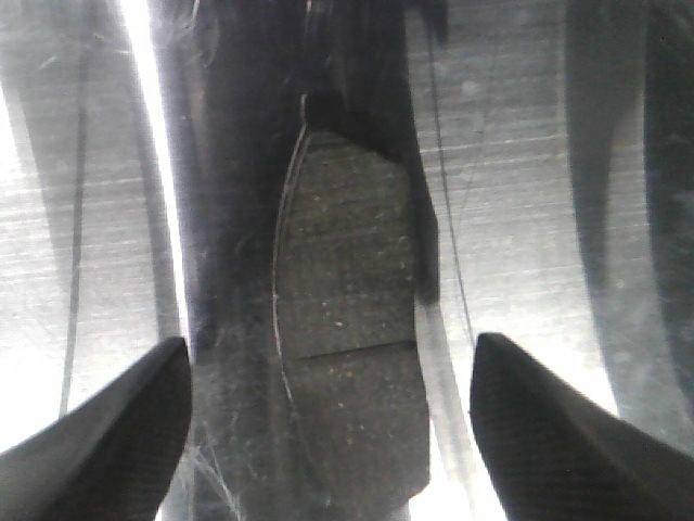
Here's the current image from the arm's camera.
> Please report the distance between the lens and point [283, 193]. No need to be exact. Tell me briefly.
Point [283, 193] appears at a camera distance of 133mm.
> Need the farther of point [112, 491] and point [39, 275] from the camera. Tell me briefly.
Of point [112, 491] and point [39, 275], the more distant from the viewpoint is point [39, 275].
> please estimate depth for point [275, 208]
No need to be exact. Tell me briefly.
The camera is separated from point [275, 208] by 135mm.
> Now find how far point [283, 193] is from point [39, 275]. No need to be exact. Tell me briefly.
The segment joining point [39, 275] and point [283, 193] has a length of 68mm.
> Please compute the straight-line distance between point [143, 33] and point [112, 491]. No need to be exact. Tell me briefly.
The 3D distance between point [143, 33] and point [112, 491] comes to 97mm.
